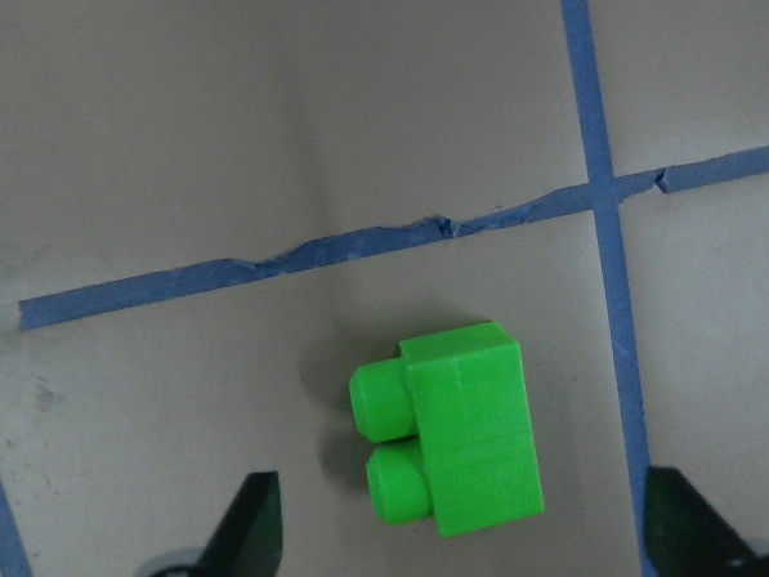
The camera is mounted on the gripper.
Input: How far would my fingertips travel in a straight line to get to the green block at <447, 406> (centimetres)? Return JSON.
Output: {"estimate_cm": 3.6}
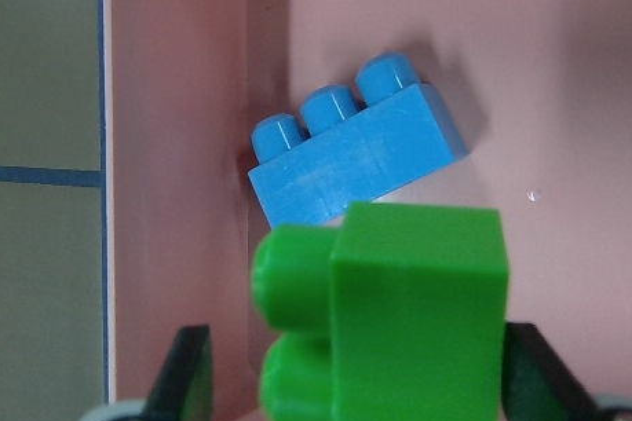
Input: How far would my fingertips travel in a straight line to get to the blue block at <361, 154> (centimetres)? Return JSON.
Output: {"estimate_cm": 13.3}
